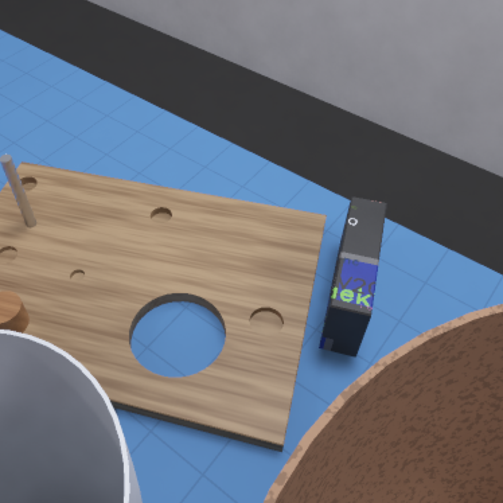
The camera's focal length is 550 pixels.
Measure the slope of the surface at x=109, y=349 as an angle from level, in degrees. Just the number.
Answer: 0
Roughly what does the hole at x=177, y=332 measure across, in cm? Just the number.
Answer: 5.3
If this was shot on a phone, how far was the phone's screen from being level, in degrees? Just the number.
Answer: 39
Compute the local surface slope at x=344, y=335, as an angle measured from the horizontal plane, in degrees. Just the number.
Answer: 90
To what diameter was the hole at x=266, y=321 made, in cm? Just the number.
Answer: 1.9
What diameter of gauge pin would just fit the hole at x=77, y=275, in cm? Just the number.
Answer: 0.9
